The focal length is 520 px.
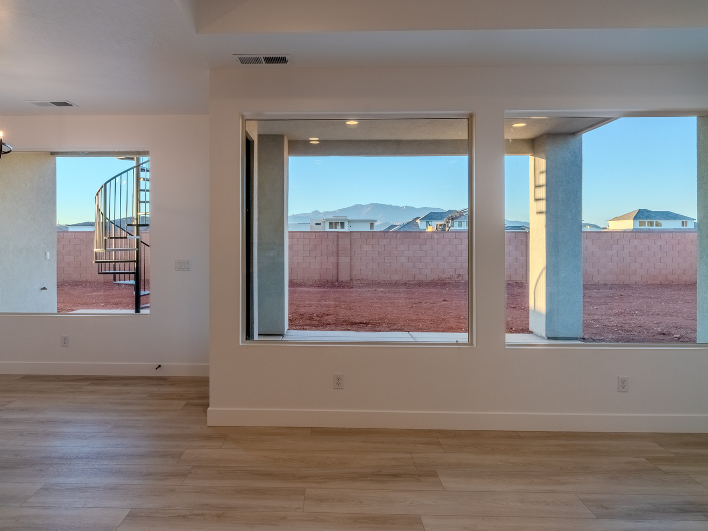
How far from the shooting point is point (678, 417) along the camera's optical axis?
156 inches

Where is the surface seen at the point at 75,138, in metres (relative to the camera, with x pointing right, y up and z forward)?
(-2.86, 1.30, 5.06)

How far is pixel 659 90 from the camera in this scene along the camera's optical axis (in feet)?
12.7

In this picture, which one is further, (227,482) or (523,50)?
(523,50)

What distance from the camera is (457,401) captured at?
3.91 metres

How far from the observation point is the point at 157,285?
5.16 m

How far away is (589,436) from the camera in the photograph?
12.6 feet

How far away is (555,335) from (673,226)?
4.00ft

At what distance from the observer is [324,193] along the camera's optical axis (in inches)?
158

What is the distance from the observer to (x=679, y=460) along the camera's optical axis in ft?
11.3

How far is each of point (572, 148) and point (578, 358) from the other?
1.55 metres

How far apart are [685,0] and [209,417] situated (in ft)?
13.3

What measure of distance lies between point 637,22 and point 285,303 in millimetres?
2906

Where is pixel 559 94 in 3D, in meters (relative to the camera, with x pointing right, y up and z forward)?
(1.46, 1.23, 3.83)

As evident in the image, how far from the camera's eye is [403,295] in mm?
4074

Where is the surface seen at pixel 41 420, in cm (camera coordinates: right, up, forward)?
(-234, -116, 376)

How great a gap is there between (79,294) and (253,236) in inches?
99.5

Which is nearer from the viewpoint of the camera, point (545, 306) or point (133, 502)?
point (133, 502)

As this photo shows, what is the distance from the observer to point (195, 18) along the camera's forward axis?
2.99 meters

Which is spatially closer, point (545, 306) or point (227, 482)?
point (227, 482)

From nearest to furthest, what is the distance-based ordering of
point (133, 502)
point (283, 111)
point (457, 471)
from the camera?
point (133, 502) < point (457, 471) < point (283, 111)

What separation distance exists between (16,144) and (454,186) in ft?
14.3

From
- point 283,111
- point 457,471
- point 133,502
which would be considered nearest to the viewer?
point 133,502
